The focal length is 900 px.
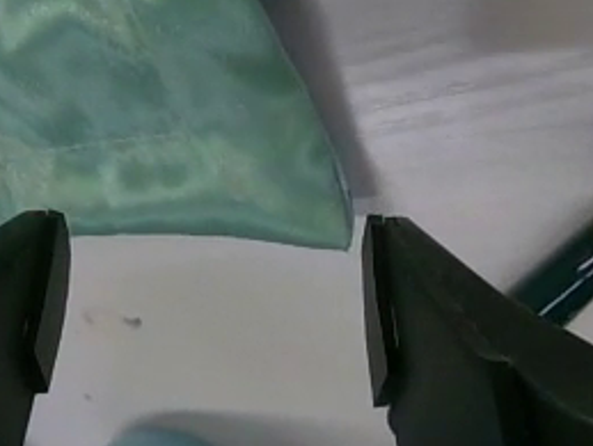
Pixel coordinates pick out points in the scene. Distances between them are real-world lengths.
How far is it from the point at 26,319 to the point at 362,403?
0.402 feet

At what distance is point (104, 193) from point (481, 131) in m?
0.094

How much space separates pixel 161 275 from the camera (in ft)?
0.773

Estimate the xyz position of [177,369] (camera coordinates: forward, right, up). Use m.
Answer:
(0.258, -0.034, -0.041)

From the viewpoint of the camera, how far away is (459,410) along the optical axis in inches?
3.72

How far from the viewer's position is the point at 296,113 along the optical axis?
0.181m

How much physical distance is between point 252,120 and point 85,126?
4.4cm

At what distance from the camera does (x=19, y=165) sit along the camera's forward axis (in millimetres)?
224

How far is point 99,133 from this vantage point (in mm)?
204

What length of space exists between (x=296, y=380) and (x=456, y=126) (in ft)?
0.309

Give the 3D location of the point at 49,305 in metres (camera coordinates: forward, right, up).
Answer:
(0.144, -0.040, -0.013)

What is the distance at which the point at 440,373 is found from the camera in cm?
10.3

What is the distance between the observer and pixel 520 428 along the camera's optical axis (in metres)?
0.074

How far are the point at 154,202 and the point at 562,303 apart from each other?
93 millimetres

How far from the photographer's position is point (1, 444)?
0.401 ft

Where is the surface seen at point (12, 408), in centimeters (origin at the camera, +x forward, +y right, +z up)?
(12.7, -4.0, -2.6)

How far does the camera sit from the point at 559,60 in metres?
0.159

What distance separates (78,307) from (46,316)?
11.8cm
